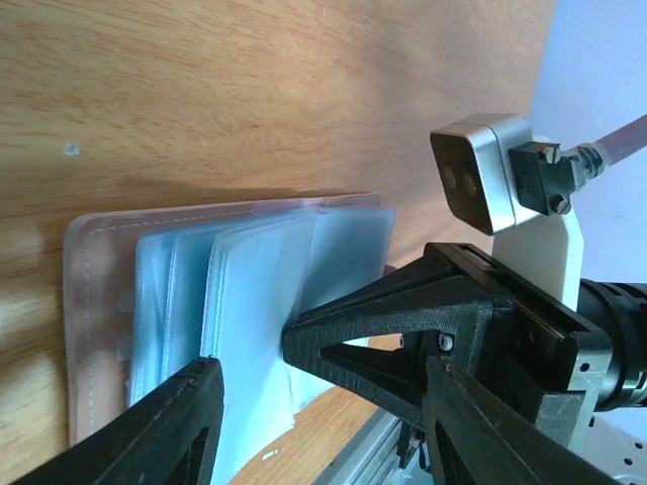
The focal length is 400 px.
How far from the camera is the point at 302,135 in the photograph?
150mm

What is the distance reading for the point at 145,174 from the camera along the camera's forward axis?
10.1cm

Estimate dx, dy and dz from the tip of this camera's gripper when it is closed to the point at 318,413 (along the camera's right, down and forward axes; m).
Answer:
(-0.001, 0.065, 0.129)

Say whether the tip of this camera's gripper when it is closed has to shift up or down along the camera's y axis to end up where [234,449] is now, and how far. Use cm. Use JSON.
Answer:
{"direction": "down", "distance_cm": 4.1}

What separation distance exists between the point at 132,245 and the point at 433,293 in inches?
4.17

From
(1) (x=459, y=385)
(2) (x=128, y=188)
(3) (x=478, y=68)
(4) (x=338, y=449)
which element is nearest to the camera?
(1) (x=459, y=385)

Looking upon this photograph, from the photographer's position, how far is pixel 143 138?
0.098 m

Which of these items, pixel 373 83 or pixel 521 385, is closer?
pixel 521 385

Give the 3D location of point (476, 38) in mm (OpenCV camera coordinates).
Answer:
(118, -152, 296)

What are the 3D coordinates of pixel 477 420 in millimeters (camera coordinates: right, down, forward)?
(27, 31, 68)

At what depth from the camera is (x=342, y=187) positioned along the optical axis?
0.184 m

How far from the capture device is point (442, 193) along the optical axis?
1.038 feet

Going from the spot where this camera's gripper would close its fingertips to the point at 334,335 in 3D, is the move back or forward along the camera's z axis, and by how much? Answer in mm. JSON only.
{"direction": "forward", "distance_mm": 57}

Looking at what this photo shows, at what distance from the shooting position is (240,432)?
14.2 cm

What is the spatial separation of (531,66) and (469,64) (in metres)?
0.286

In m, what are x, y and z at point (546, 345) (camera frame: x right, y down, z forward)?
(0.076, 0.036, 0.132)

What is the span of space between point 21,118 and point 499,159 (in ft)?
0.445

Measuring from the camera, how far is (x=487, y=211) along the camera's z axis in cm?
14.6

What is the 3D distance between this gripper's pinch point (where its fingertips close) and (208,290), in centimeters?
4.2

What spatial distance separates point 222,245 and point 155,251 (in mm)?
19

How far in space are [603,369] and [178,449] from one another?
0.125 m

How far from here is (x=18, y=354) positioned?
86 mm

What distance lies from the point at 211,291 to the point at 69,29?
0.070 metres

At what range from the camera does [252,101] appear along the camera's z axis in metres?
0.125

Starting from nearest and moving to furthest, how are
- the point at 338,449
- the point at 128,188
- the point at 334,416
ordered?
the point at 128,188, the point at 334,416, the point at 338,449

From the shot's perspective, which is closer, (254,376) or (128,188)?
(128,188)

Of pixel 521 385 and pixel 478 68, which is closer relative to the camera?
pixel 521 385
